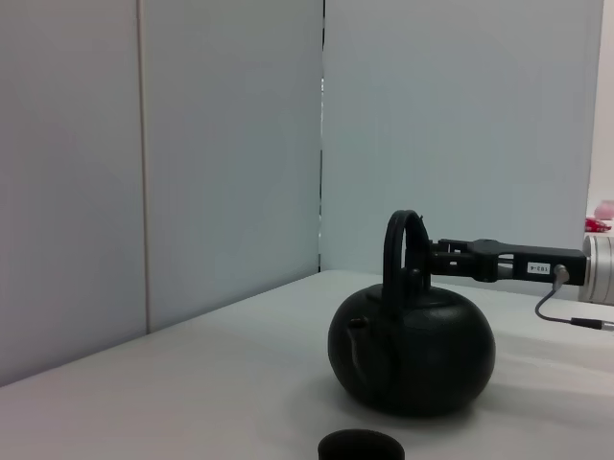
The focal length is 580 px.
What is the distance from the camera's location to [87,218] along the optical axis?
571 mm

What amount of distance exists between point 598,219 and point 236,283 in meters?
1.78

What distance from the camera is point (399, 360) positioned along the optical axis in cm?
42.7

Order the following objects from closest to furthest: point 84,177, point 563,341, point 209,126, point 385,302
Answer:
point 385,302, point 84,177, point 563,341, point 209,126

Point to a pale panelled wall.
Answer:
[193,172]

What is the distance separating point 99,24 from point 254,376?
364 millimetres

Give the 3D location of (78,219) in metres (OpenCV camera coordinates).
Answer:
(-0.212, -0.012, 0.562)

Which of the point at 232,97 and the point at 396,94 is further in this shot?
the point at 396,94

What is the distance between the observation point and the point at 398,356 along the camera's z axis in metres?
0.43

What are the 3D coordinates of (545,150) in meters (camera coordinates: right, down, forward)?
(0.346, -0.115, 0.833)

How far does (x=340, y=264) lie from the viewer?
100.3 cm

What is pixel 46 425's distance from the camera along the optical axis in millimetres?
441

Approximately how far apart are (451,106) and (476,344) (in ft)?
1.73

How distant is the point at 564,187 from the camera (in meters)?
0.83

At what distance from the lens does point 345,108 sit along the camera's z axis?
0.96 metres

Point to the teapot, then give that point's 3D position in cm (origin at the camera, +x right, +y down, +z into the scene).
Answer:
[413, 346], at (8.2, 8.4, 42.8)

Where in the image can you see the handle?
[403, 241]

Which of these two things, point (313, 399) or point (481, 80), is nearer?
point (313, 399)

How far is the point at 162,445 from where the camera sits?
1.353ft

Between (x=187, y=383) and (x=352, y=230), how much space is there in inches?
20.45
